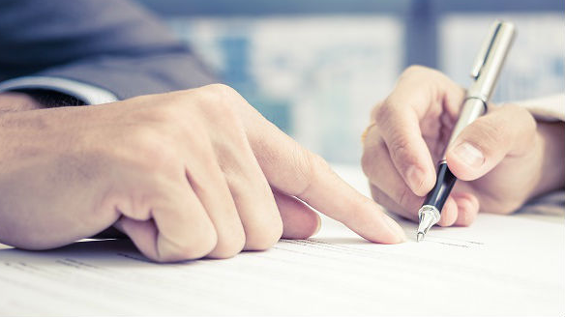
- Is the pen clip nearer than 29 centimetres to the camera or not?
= No.
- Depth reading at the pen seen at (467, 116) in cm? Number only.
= 54.4
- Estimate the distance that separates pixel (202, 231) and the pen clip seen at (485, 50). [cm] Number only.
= 22.8
